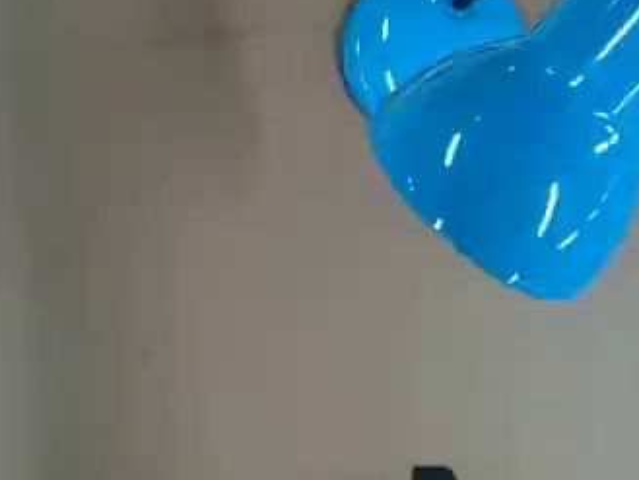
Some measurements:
the point at <352, 401> distance from viewpoint (cm):
59.0
the point at <597, 358> distance from viewpoint (cm):
60.3
the point at <614, 405> distance from viewpoint (cm):
60.6
the point at <502, 63> distance from viewpoint (cm):
28.6
